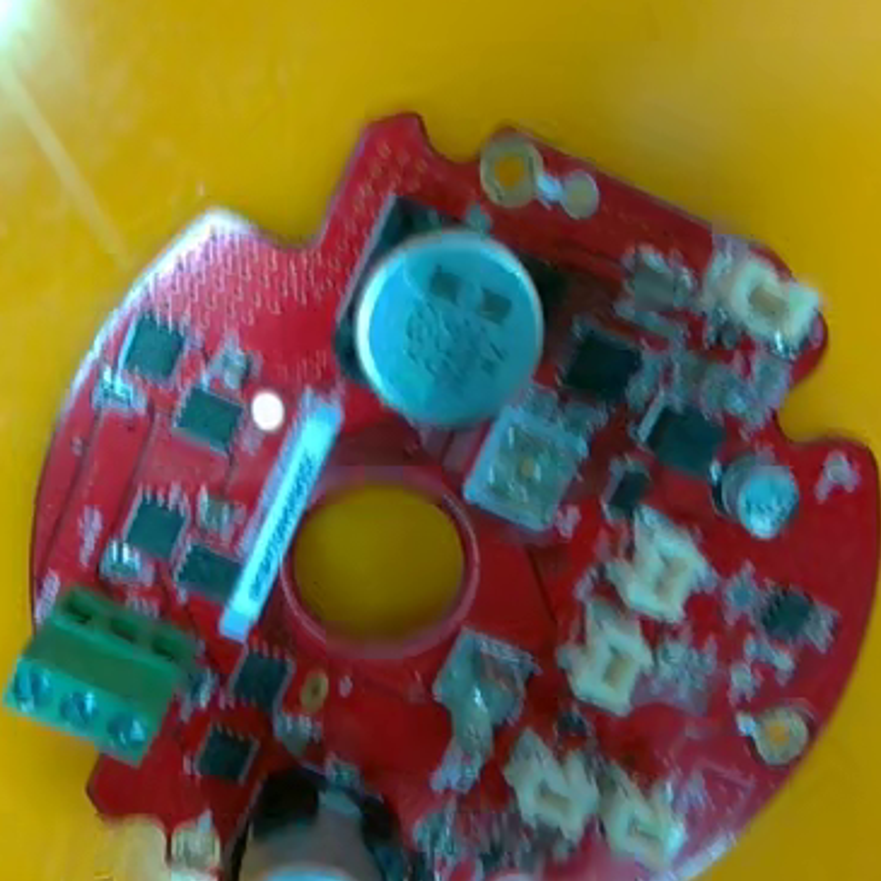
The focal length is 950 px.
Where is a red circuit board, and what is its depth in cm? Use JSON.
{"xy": [220, 281], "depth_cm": 9.5}
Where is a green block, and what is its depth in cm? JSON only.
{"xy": [104, 674], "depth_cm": 9.4}
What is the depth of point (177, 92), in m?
0.091
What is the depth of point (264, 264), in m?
0.094
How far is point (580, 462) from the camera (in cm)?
9.8
